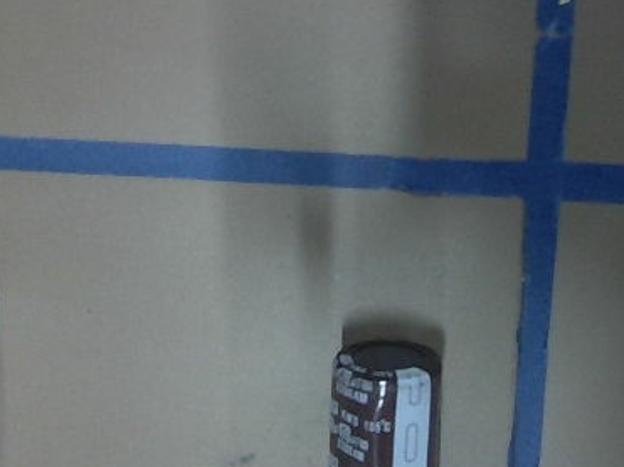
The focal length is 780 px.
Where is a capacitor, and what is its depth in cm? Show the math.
Pixel: (386, 447)
Edge pixels: (329, 442), (437, 445)
Apparent span = √((437 − 329)² + (445 − 442)²) = 108 px
Real span ≈ 2.8 cm
Distance from the camera = focal length × real span ÷ apparent span = 780 × 2.8 ÷ 108 = 20.2 cm
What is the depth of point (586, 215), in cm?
21.4
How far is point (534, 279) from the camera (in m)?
0.22
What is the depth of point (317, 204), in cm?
21.9
